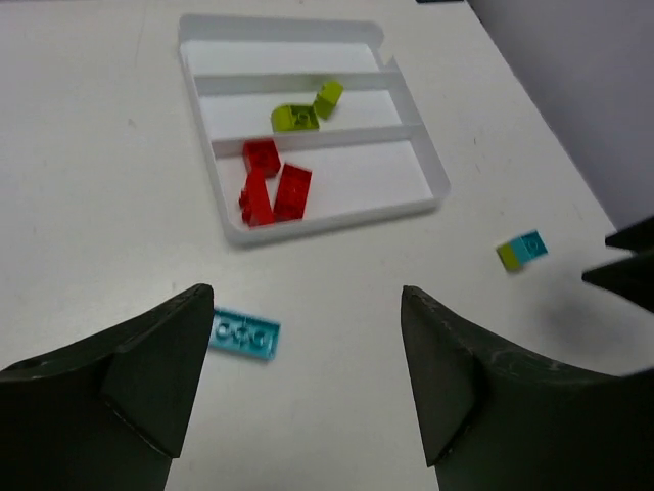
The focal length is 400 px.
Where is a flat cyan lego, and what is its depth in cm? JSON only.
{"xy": [245, 336], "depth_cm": 35.3}
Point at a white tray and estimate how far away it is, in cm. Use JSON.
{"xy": [338, 219], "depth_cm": 41.9}
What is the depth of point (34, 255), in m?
0.338
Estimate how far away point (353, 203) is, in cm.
45.7
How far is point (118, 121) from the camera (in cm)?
40.3
